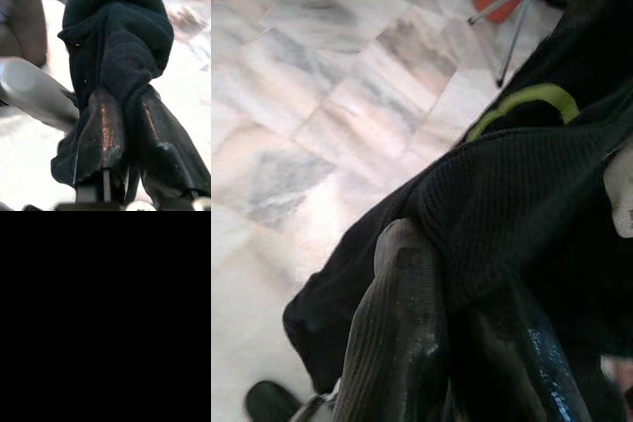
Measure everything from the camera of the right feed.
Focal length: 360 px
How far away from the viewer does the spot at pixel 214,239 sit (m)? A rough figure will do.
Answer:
around 0.69 m
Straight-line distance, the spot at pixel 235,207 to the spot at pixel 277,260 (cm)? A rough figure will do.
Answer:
around 15 cm
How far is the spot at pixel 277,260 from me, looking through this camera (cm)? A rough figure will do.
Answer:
around 73 cm
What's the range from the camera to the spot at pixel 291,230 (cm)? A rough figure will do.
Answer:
around 77 cm
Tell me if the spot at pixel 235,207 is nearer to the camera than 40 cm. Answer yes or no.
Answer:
no
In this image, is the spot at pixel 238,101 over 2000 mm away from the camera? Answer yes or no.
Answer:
no
